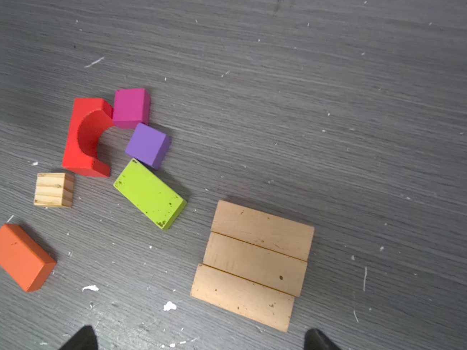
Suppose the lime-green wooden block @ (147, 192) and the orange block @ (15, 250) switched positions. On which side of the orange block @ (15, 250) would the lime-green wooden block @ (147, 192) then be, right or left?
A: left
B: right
A
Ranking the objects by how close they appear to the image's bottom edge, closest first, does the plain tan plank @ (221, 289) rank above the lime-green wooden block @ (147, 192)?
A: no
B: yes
B
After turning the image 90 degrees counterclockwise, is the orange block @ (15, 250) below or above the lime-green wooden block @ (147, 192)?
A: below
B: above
A
